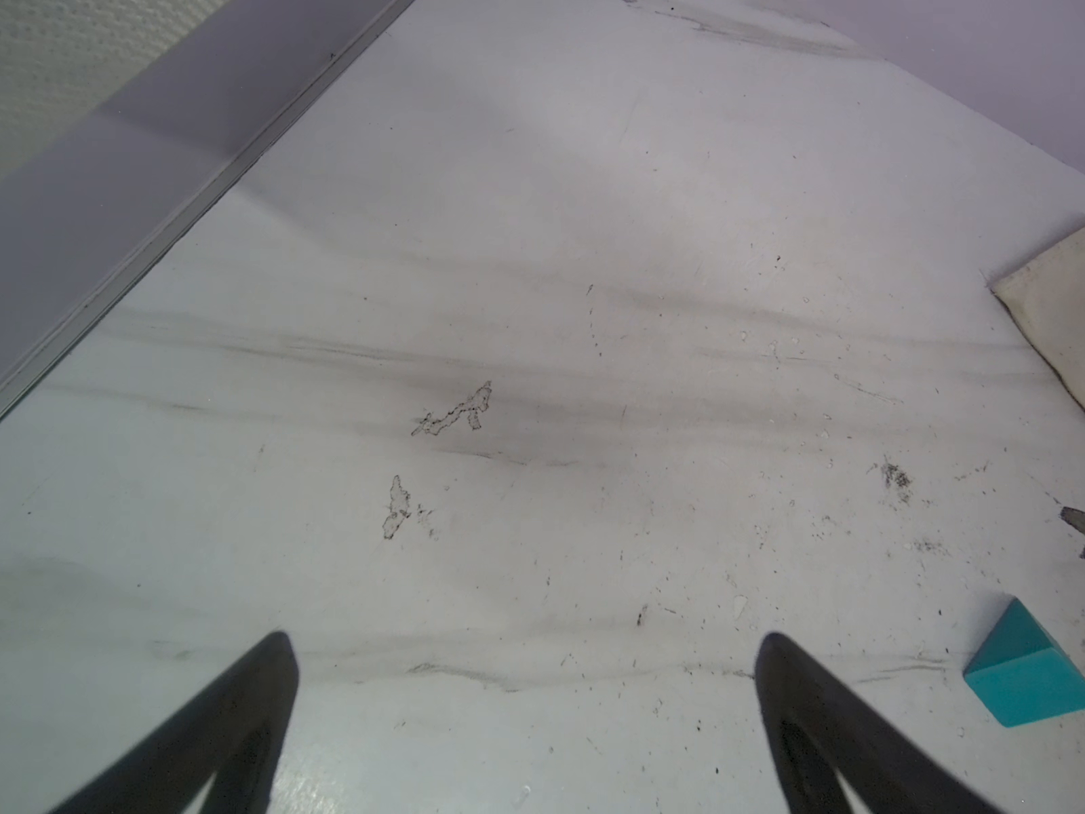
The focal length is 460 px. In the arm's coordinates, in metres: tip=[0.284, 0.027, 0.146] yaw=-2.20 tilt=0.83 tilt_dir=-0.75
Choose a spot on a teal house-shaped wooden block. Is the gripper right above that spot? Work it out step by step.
Teal house-shaped wooden block: pixel (1024, 676)
Spot straight below the gripper: (490, 619)
Gap right in the picture ≈ 0.261 m
Gap up in the picture ≈ -0.027 m
Picture right, in the arm's axes = (cos(yaw), sin(yaw)) = (cos(-2.20), sin(-2.20)) = (-0.589, -0.808)
Picture up, in the arm's axes = (-sin(yaw), cos(yaw)) = (0.808, -0.589)
Move = gap right × picture right + gap up × picture up = 0.261 × (-0.589, -0.808) + (-0.027) × (0.808, -0.589) = (-0.176, -0.195) m
Target = tip + move = (0.284, 0.027) + (-0.176, -0.195) = (0.108, -0.168) m
Length of the move = √((-0.176)² + (-0.195)²) = 0.263 m
Lined up (within 0.02 m)? 0.263 ≥ 0.02, so no
